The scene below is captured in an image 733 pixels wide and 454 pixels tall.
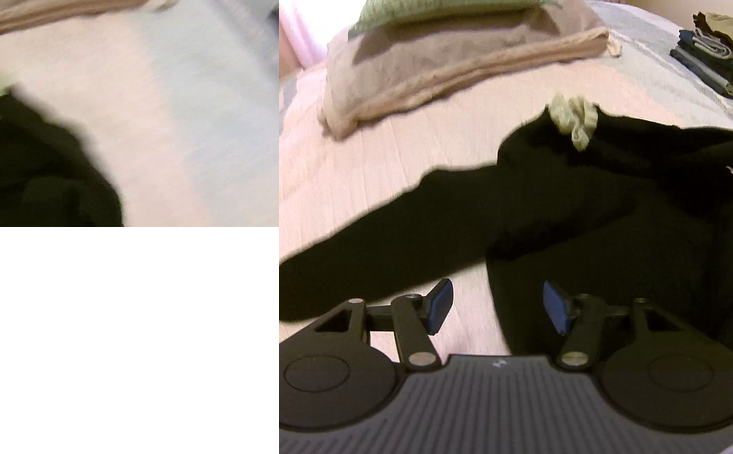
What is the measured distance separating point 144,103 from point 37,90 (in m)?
0.18

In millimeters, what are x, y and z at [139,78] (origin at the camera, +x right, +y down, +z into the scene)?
(0, -59, 426)

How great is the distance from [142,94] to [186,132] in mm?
93

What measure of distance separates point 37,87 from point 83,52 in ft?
0.36

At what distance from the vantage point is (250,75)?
17.91 inches

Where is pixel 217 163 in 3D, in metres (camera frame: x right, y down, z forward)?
(0.110, 0.066, 0.340)

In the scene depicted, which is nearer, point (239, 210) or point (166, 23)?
point (239, 210)

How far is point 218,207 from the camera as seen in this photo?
30.1 centimetres

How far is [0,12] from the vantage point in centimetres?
45.1

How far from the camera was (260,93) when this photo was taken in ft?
1.42

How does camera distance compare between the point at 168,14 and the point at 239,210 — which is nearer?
the point at 239,210

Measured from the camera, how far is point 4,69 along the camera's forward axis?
0.43 m

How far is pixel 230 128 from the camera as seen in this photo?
37.9 centimetres

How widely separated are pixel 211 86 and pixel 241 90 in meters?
0.06

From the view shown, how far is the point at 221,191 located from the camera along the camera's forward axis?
1.031 feet

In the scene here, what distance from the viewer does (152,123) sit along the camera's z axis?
37.4 centimetres

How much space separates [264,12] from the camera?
24.19 inches

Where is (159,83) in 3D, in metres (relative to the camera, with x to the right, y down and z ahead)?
(0.033, -0.050, 0.422)

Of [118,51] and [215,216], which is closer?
[215,216]

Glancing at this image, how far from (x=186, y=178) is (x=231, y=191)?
0.07 m

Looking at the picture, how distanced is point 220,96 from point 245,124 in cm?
6.2
